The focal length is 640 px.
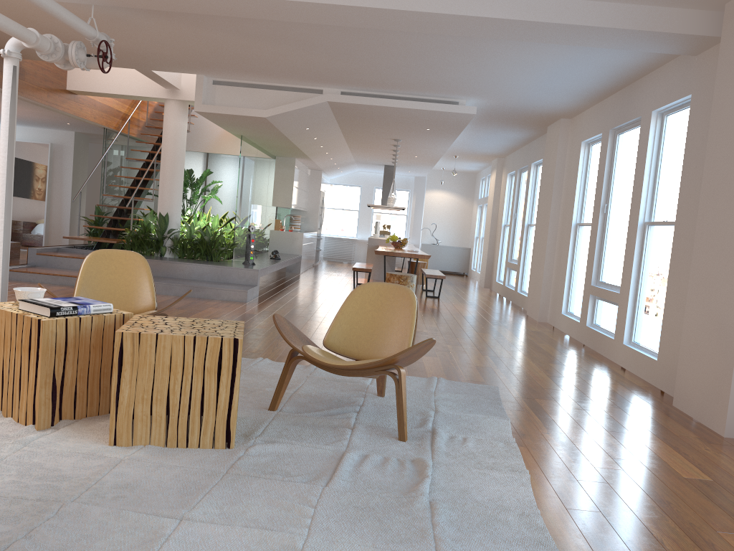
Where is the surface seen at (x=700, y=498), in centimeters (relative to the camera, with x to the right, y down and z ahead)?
(150, 100, 286)

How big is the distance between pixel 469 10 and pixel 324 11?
42.0 inches

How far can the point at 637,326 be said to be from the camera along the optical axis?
5.79 meters

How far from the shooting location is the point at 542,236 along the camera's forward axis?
877 cm

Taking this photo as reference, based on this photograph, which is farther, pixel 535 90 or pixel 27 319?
pixel 535 90

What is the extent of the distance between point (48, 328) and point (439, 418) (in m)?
2.11

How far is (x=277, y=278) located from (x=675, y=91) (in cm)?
741

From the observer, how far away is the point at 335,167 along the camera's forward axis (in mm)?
14970

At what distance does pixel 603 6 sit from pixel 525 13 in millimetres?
555

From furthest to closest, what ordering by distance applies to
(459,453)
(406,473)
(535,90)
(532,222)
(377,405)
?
(532,222), (535,90), (377,405), (459,453), (406,473)

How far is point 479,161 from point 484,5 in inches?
384

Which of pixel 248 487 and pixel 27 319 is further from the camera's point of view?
pixel 27 319

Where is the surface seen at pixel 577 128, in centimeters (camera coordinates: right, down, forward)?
(265, -185, 801)

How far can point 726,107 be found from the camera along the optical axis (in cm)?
419

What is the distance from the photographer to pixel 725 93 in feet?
13.8

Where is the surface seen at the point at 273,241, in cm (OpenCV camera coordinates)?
(-187, -68, 1269)

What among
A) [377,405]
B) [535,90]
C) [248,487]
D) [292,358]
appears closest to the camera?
[248,487]

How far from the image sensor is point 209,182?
13298mm

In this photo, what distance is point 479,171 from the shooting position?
53.6 feet

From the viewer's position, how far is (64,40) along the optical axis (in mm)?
6644

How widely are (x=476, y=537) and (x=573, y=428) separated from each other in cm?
168

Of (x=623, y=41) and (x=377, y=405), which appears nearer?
(x=377, y=405)

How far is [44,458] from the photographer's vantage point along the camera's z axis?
262 centimetres
